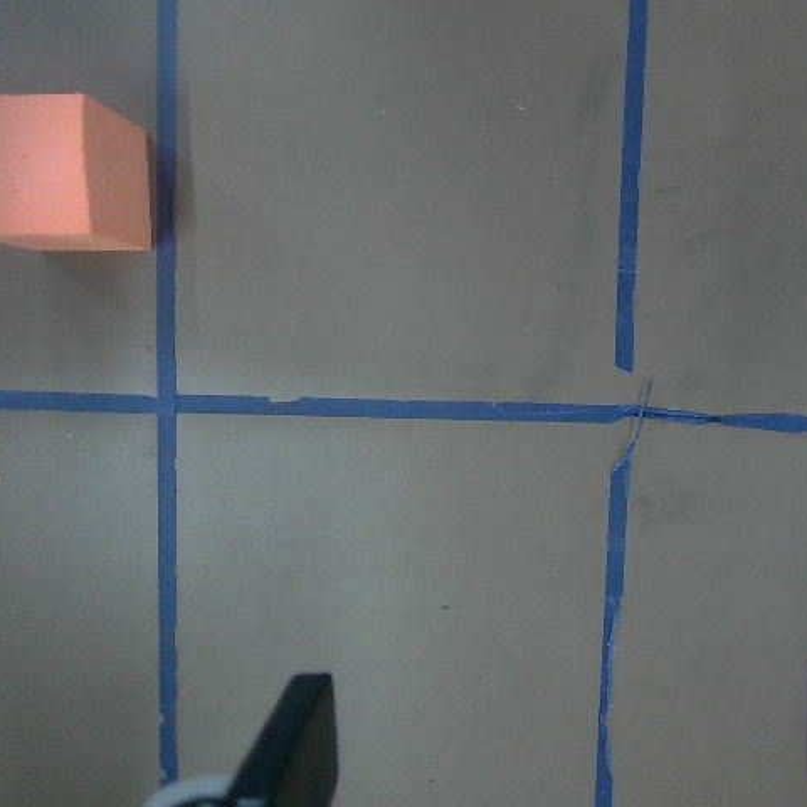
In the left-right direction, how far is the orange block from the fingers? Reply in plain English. The TCP must translate sideways to align with the orange block, by 21.6 centimeters to the left.
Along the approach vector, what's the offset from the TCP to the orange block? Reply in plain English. To be level with the orange block, the gripper must still advance 20.6 centimeters.
